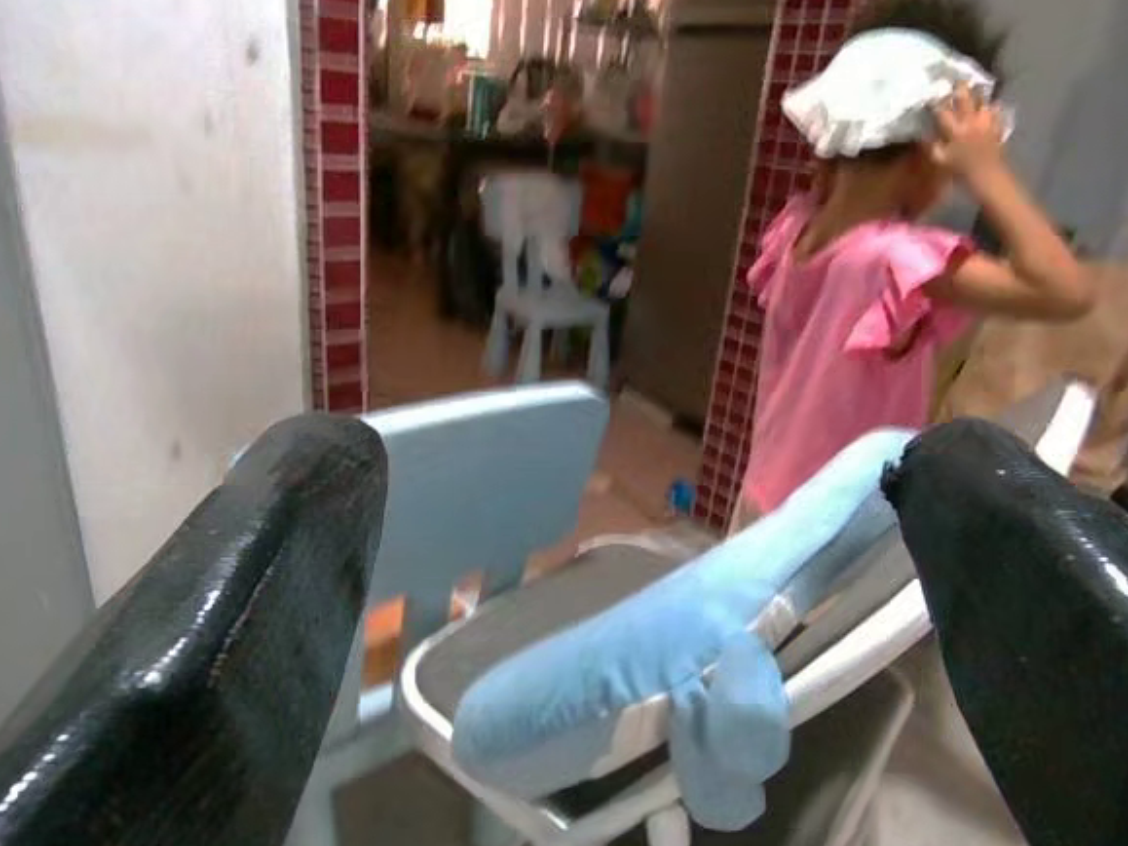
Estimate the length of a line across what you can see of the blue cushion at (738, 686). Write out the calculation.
True size ≈ 12.6 cm
Edges: (670, 575), (784, 759)
Apparent size = √((784 − 670)² + (759 − 575)²) = 216 px
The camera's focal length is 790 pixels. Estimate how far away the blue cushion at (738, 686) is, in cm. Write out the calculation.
Distance from the camera = focal length × true size ÷ apparent size = 790 × 12.6 ÷ 216 = 46.1 cm
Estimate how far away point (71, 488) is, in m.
0.448
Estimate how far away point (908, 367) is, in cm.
91.1
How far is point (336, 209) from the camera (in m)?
0.894
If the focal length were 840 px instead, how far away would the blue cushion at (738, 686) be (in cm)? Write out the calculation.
Distance from the camera = focal length × true size ÷ apparent size = 840 × 12.6 ÷ 216 = 49.0 cm
